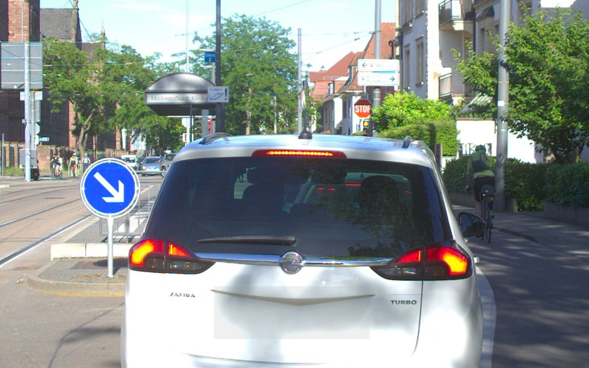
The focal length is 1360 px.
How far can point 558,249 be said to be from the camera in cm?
2296

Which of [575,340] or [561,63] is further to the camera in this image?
[561,63]

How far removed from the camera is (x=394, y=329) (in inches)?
247

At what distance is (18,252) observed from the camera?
820 inches

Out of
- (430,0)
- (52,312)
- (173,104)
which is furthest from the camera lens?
(430,0)

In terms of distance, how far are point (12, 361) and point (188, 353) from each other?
13.2 ft

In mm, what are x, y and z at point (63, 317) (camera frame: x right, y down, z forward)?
(-2141, 1232, 12573)

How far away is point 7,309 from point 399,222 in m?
7.68

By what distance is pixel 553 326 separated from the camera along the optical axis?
499 inches

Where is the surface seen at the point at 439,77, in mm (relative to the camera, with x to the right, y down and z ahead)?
(7176, -5242, 67046)

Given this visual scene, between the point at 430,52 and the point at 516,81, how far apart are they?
3596 centimetres

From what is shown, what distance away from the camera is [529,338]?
11834mm

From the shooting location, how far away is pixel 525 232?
27.3 m

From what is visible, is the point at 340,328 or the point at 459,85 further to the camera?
the point at 459,85

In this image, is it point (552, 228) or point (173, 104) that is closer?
point (552, 228)

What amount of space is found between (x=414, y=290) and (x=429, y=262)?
0.17 meters

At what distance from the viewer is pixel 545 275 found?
59.2 ft

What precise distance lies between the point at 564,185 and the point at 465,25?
112 feet

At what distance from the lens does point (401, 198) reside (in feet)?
21.2

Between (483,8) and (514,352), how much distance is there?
54.3m

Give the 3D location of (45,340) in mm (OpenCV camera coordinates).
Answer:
(-2053, 1279, 11161)

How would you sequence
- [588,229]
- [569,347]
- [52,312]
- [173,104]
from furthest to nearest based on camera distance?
[173,104] > [588,229] > [52,312] > [569,347]

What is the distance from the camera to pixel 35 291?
14.8 meters
